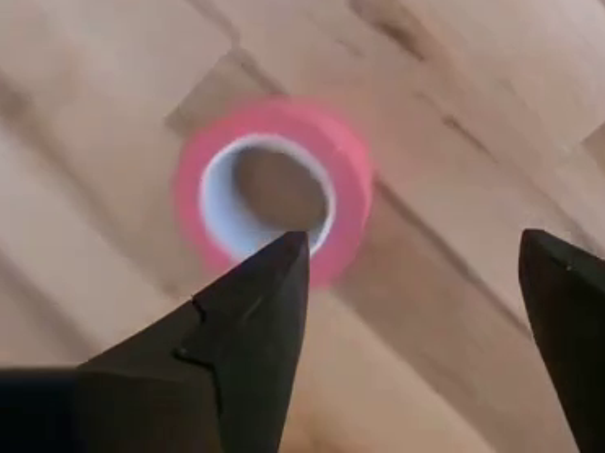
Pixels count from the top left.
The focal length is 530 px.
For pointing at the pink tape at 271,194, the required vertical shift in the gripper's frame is down.
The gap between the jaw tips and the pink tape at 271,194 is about 8.9 centimeters.
